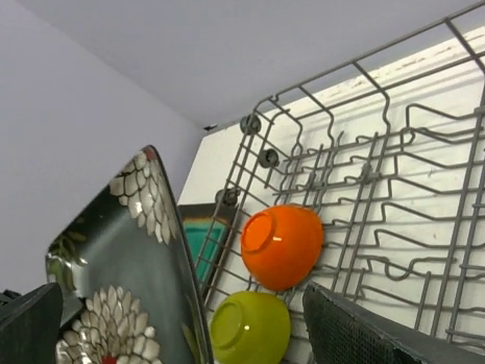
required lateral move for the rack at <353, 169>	Right
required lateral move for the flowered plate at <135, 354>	Left
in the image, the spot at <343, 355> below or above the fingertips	Below
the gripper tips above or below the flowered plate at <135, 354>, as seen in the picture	Above
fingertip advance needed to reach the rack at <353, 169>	30cm
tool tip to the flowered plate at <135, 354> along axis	4cm
